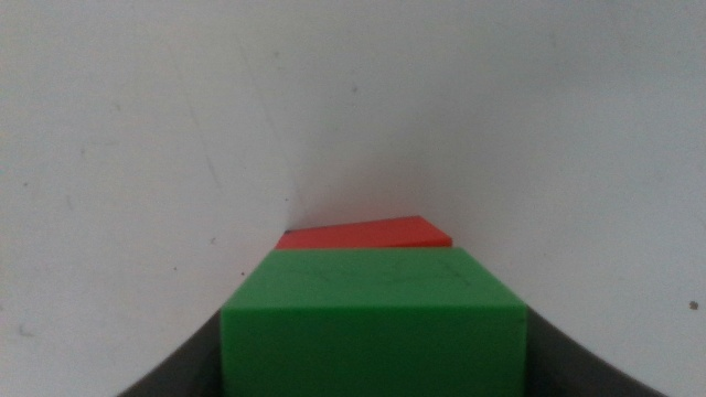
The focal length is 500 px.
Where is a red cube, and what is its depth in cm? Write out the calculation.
Pixel: (364, 234)
Edges: (282, 235), (441, 231)
Size in pixels = √((441 − 282)² + (235 − 231)²) = 159 px
Actual size ≈ 5.7 cm
Depth = focal length × actual size / size in pixels = 500 × 5.7 / 159 = 17.9 cm
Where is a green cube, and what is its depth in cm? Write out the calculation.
Pixel: (373, 320)
Edges: (221, 322), (525, 322)
Size in pixels = 525 − 221 = 304 px
Actual size ≈ 5.8 cm
Depth = focal length × actual size / size in pixels = 500 × 5.8 / 304 = 9.5 cm
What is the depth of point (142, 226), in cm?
17.9
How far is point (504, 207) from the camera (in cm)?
18.7
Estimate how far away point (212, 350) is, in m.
0.089
